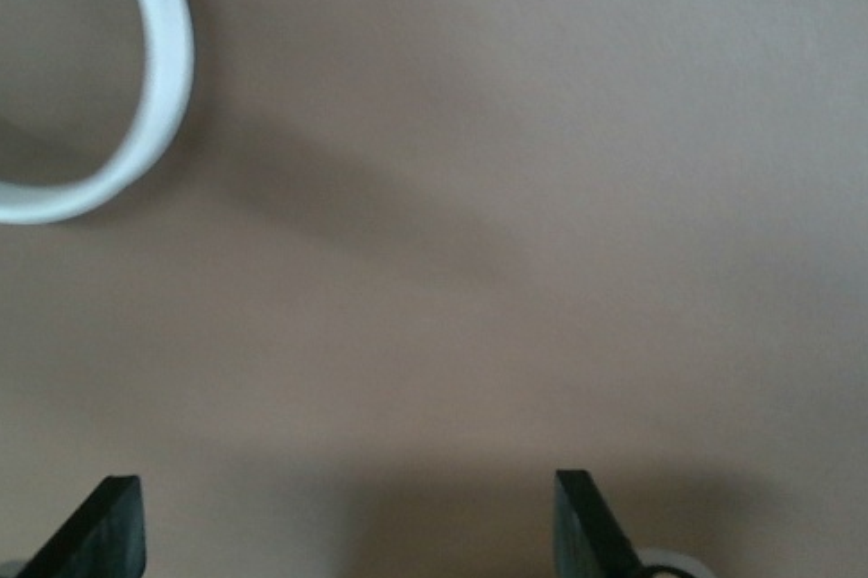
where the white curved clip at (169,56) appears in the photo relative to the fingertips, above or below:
Above.
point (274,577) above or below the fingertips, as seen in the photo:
Below.
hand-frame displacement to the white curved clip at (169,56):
83 millimetres to the left, 120 millimetres up, 131 millimetres forward.
